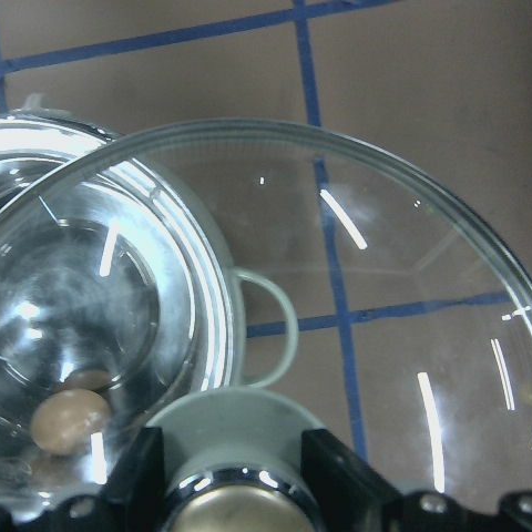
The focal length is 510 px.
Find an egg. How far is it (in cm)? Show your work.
Location: (63, 421)
Opposite edges: (49, 397), (88, 442)
Apparent span = √((88 - 49)² + (442 - 397)²) = 60 px
Actual span ≈ 3.8 cm
Distance = focal length × actual span / apparent span = 510 × 3.8 / 60 = 32.3 cm
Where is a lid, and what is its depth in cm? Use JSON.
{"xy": [418, 365], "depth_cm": 40.6}
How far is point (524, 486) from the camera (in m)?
0.41
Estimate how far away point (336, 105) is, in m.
0.39
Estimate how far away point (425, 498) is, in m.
0.10
